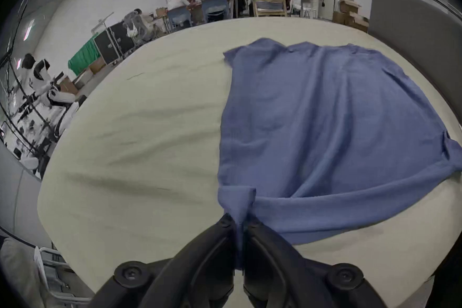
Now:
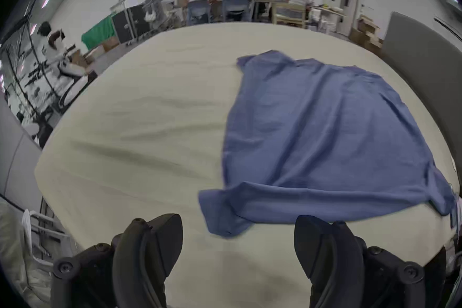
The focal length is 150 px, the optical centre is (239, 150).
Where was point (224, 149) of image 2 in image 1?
[222, 161]
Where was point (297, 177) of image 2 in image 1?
[321, 181]
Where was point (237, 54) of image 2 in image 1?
[223, 50]
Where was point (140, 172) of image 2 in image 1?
[132, 200]
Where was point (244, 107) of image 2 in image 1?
[240, 105]
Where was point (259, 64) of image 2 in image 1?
[249, 54]
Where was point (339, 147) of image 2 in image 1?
[359, 135]
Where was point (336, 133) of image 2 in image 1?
[351, 119]
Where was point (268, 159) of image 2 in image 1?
[280, 165]
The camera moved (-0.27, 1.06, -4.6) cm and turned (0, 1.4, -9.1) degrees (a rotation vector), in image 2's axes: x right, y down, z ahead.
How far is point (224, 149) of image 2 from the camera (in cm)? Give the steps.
In image 1: (222, 161)
Lens distortion: small
Without the rotation = (222, 161) rotated by (0, -1.4, 9.1) degrees = (217, 158)
Disparity in y = 158 - 149 = 9 px, too small to triangulate
Estimated depth ~ 23.0 cm
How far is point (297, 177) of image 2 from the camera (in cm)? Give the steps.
In image 1: (321, 181)
Lens distortion: too large to triangulate
Estimated depth ~ 19.9 cm
